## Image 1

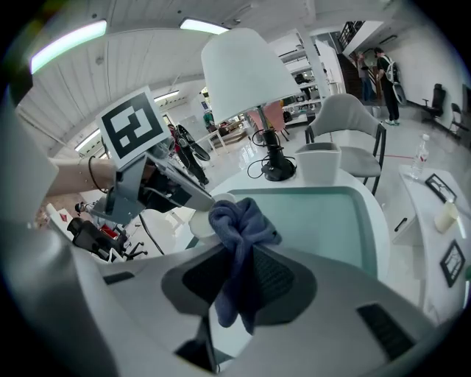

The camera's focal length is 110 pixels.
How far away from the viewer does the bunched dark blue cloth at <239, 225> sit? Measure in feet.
0.3

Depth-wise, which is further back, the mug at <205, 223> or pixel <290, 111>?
pixel <290, 111>

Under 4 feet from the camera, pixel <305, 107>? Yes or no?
no

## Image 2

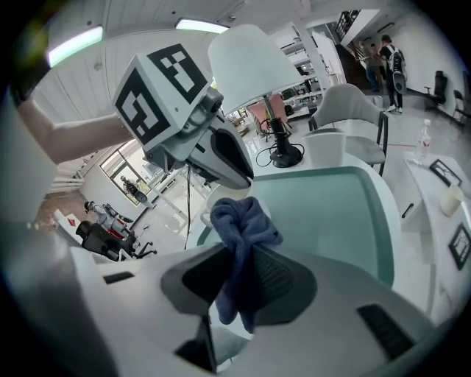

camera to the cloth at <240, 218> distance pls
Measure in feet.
0.4

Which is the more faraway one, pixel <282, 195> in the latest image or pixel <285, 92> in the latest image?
pixel <285, 92> in the latest image

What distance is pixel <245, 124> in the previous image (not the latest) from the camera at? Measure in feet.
12.2

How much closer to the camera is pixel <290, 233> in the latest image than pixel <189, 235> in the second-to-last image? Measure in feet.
0.4

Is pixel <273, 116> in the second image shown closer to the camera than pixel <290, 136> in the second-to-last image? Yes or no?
yes

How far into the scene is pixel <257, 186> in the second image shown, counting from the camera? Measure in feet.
1.0

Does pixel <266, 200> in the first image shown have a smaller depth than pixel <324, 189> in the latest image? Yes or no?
no

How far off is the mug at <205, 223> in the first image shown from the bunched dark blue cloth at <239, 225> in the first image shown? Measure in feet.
0.2

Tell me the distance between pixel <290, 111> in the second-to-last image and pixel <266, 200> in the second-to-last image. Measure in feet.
12.2

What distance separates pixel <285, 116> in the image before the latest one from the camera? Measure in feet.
8.6

